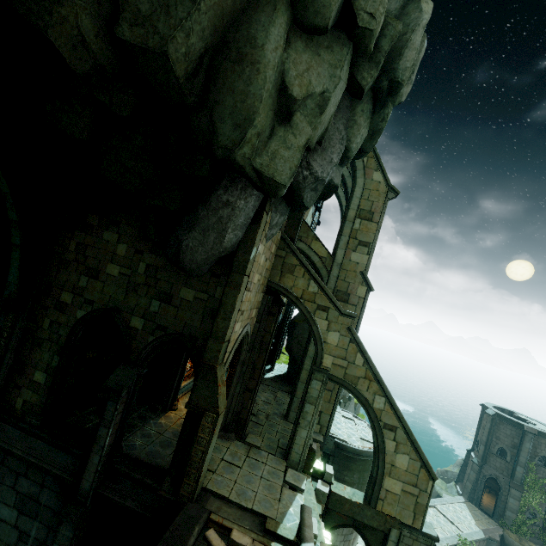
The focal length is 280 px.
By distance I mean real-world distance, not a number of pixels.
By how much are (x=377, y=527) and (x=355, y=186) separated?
1753 centimetres

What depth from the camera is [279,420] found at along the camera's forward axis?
1665 cm

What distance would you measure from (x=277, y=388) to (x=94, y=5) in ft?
72.8

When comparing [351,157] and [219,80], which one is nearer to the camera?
[219,80]

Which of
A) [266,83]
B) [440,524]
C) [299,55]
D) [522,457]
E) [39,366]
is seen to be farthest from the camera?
[522,457]

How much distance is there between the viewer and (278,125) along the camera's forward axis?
853 centimetres

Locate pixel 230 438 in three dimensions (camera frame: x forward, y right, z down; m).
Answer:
(13.16, -2.02, 7.91)

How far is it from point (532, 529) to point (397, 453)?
2843 cm

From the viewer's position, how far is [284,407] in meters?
18.7

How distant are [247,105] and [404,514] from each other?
1691 cm

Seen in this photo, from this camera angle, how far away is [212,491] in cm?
978

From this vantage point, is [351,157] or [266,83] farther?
[351,157]

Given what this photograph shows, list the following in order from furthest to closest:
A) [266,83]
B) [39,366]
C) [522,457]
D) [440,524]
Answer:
[522,457] > [440,524] > [39,366] > [266,83]

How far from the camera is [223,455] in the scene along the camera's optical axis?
11.9 meters

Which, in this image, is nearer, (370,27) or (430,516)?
(370,27)

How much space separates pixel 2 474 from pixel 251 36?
17.4 metres

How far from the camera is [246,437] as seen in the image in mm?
13536

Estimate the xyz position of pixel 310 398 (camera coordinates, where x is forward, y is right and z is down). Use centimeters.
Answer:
(1274, 175, 582)

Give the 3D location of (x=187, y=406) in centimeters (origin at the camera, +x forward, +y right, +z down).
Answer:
(946, -296, 459)

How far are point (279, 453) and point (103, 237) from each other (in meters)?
12.5

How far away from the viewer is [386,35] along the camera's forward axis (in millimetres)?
9859

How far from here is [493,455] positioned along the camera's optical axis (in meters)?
28.8

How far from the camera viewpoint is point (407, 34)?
10.4 meters
